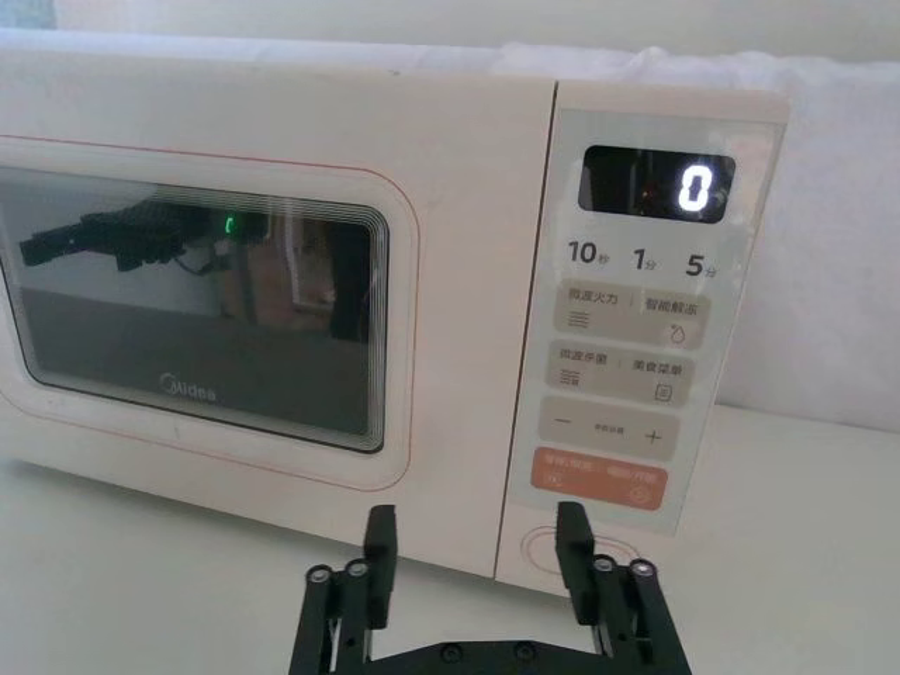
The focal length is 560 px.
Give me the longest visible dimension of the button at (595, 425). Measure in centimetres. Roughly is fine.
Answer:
6
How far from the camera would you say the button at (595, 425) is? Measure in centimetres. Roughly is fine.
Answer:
24
